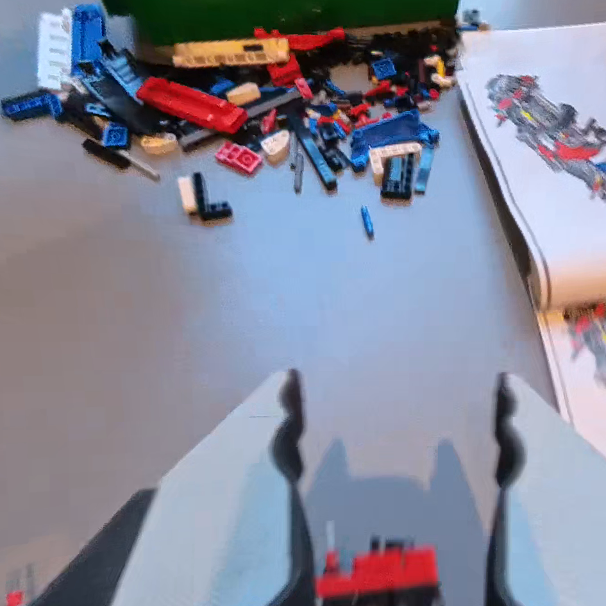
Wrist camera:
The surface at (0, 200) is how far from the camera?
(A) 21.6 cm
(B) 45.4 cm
B

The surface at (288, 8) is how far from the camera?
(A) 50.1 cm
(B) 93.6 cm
A

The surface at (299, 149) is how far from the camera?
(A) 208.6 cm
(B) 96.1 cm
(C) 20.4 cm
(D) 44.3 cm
D

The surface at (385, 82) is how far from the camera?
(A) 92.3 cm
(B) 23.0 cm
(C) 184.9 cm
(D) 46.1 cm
D

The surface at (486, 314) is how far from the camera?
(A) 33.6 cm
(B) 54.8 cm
A

